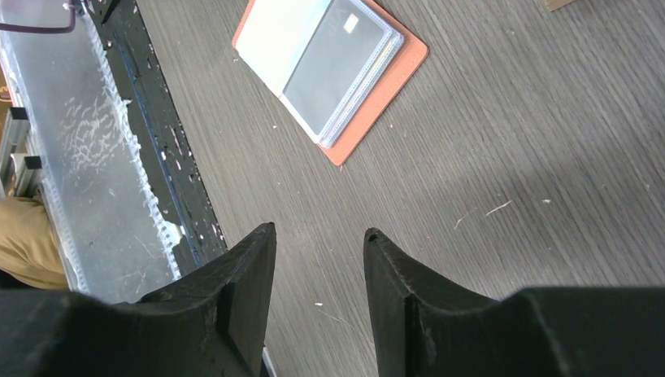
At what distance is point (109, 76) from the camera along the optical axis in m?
0.477

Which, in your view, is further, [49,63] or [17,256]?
[17,256]

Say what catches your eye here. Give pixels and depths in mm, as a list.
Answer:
- card holder [334, 66]: 246 mm

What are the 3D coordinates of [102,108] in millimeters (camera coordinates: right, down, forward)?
(-335, -116, 503)

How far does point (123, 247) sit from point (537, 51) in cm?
56.9

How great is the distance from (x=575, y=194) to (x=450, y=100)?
84mm

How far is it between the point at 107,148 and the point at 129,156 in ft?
0.232

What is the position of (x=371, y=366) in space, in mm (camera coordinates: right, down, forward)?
(31, 142, 279)

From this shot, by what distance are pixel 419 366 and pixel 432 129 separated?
181 millimetres

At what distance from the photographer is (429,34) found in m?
0.217

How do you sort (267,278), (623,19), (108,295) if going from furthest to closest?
(108,295) > (623,19) > (267,278)

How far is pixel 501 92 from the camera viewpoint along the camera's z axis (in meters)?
0.198

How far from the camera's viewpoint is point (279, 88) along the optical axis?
28.4 cm

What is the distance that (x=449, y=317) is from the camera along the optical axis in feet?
0.159

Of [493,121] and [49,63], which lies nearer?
[493,121]

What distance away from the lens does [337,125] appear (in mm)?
253

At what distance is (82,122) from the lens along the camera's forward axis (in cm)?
55.7

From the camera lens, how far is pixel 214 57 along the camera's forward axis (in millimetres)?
344
